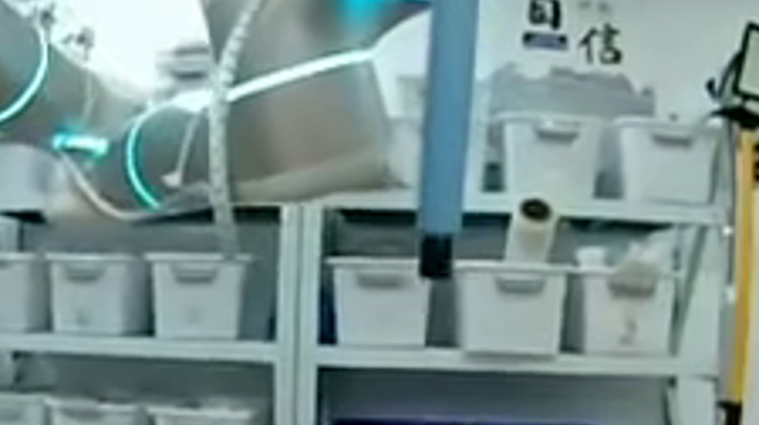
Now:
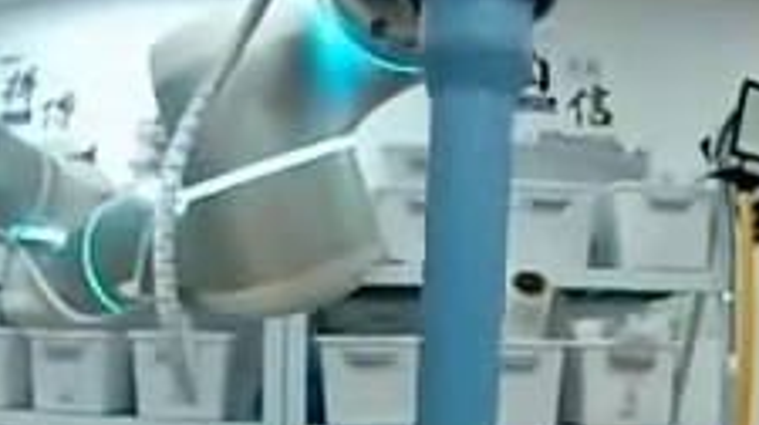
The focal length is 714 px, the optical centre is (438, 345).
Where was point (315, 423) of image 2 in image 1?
[326, 342]
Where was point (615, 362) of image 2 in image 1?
[616, 290]
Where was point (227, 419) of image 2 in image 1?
[241, 339]
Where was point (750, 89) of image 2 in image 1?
[753, 31]
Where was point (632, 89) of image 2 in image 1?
[641, 29]
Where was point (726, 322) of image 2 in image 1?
[726, 255]
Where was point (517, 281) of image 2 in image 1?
[524, 208]
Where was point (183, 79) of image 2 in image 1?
[228, 0]
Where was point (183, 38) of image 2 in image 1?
out of view
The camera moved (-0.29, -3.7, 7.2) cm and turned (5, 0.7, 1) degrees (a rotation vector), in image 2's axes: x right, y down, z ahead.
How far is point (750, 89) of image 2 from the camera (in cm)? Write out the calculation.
Match in image 1: (753, 31)
Lens distortion: too large to triangulate
Depth: about 154.8 cm
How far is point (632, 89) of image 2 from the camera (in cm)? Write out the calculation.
Match in image 1: (641, 29)
Lens distortion: too large to triangulate
Depth: about 239.8 cm
